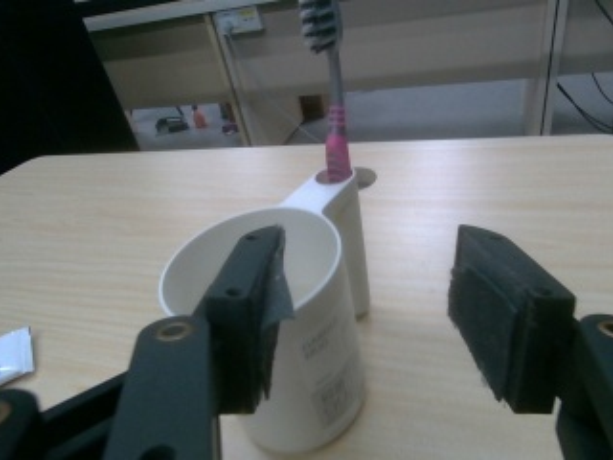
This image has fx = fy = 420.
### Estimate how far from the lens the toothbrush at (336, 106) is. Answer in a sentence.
I'd estimate 20 centimeters.

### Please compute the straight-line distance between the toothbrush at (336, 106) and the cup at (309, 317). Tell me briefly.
Straight line: 11 centimeters.

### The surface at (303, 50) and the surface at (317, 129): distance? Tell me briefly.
About 62 centimeters.

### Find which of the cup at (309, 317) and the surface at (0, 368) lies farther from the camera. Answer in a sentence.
The surface at (0, 368) is the more distant one.

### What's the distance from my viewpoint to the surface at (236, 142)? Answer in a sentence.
I'd estimate 222 centimeters.

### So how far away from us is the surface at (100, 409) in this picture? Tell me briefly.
Approximately 7 centimeters.

